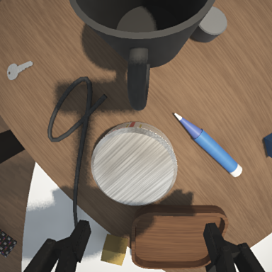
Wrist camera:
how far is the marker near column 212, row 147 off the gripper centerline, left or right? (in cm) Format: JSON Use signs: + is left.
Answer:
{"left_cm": -6.6}
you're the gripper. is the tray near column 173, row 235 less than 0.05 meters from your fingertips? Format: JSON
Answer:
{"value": false}
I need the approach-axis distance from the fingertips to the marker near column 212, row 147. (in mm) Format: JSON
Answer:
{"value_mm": 65}
